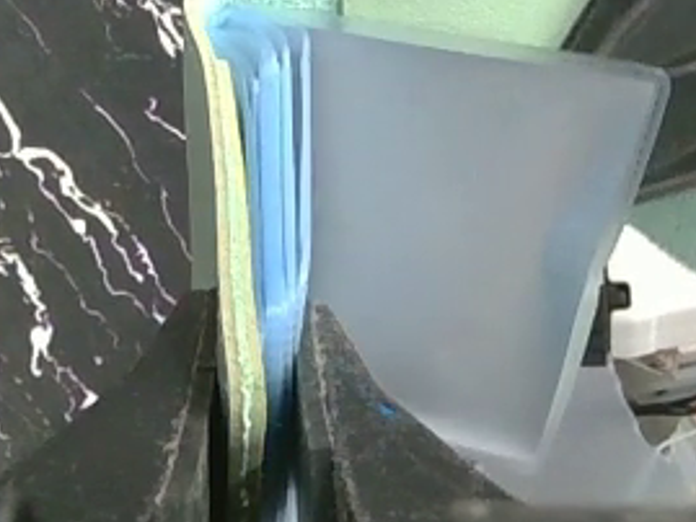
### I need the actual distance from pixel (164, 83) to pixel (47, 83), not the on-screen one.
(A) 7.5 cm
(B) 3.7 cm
A

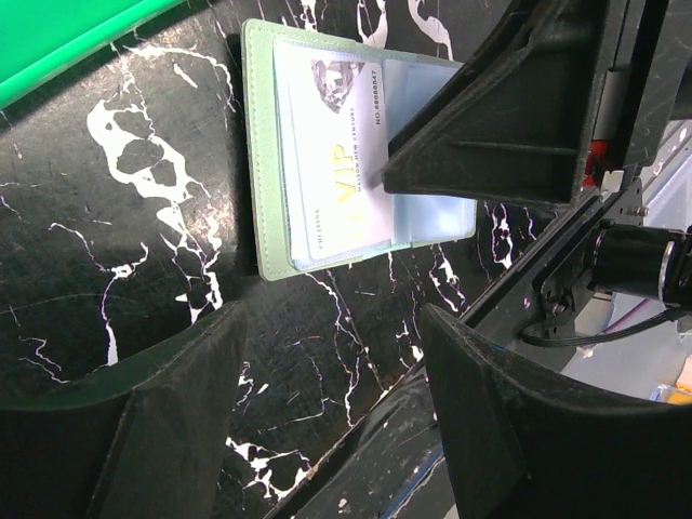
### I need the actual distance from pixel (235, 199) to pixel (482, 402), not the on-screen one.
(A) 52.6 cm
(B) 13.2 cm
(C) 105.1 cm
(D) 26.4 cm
B

